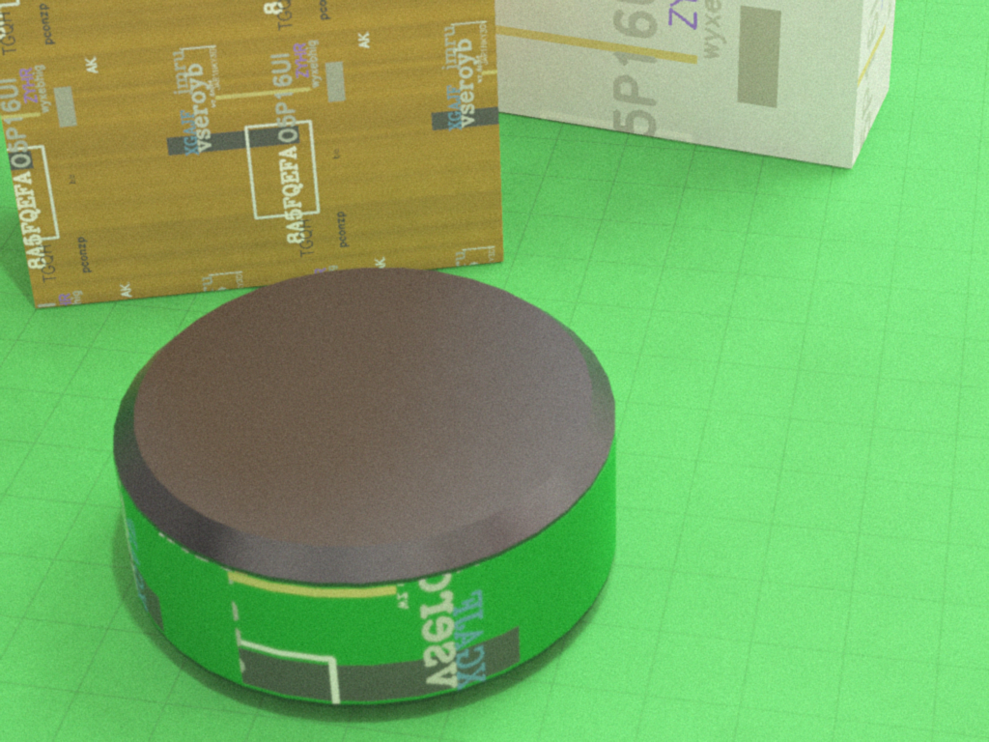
**Depth reading at the can at (368, 486)? (in centimeters) Return JSON.**
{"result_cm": 37.3}

**Please tell me the depth of the spot at (238, 514) as seen from the camera. (in centimeters) Return JSON.**
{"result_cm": 36.9}

**Tell me how far it is between the can at (368, 486) and the spot at (863, 359). (in centimeters) Return JSON.**
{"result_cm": 12.5}

**From this vantage point, how far off is the spot at (247, 411)? (in centimeters) Return JSON.**
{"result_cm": 39.0}

**60 cm — is the spot at (205, 133) closer than that to the camera? Return JSON.**
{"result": true}

**So how far away from us is the spot at (302, 41) in this picture? (in centimeters) Return JSON.**
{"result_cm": 44.9}

**Quick one: depth of the spot at (863, 359)? (in centimeters) Return JSON.**
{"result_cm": 45.5}

